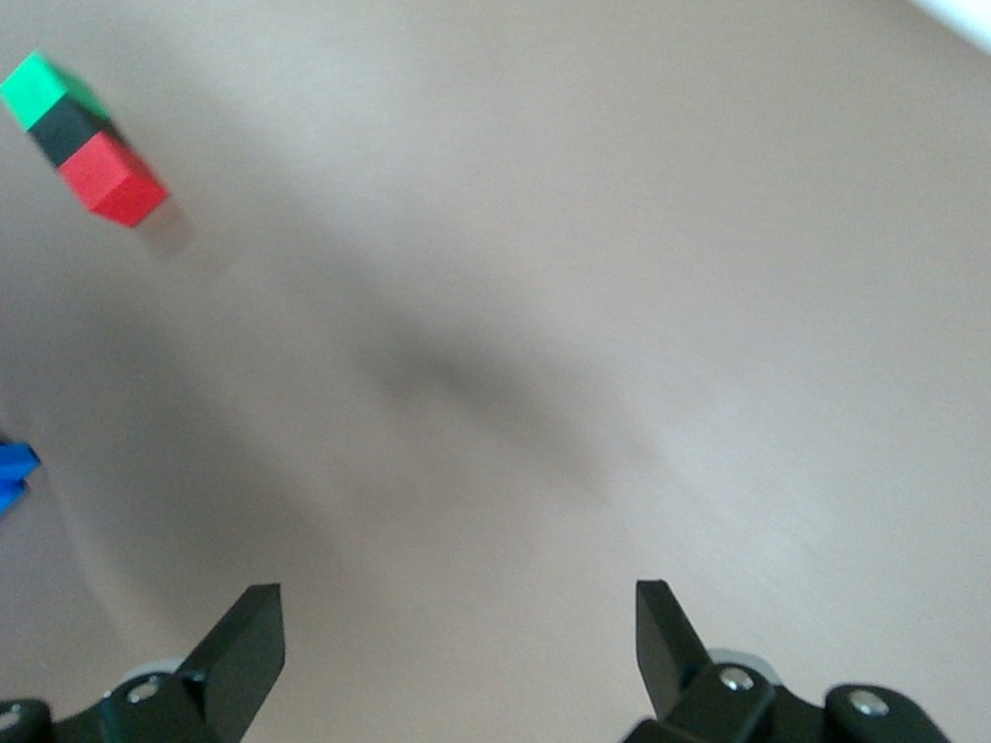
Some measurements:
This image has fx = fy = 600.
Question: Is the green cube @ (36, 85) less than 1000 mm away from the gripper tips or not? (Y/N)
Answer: Y

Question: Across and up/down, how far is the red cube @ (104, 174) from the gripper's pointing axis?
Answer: Go 22.4 cm to the left and 15.6 cm up.

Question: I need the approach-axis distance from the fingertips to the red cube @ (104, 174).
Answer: The red cube @ (104, 174): 21.3 cm.

